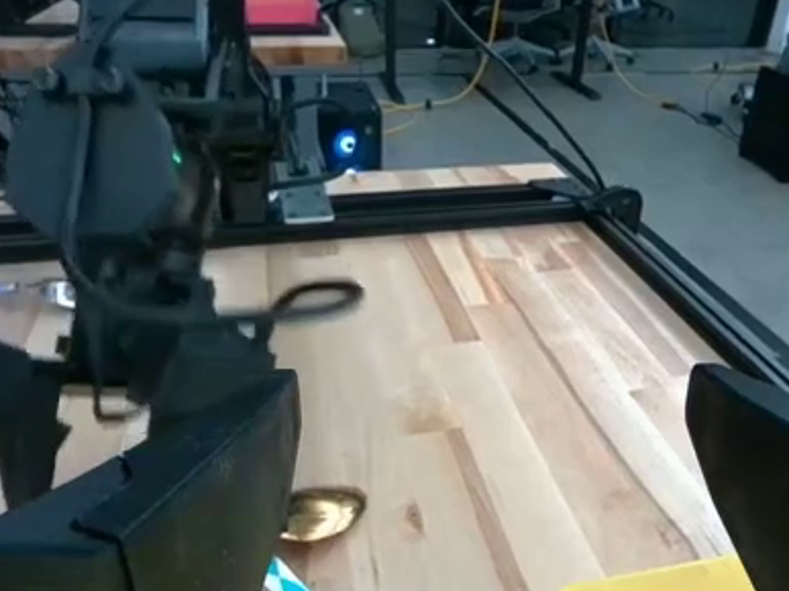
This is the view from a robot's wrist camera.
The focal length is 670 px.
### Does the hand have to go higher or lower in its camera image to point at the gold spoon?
down

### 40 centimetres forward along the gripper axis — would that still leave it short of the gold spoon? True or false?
False.

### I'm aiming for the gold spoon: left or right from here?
left

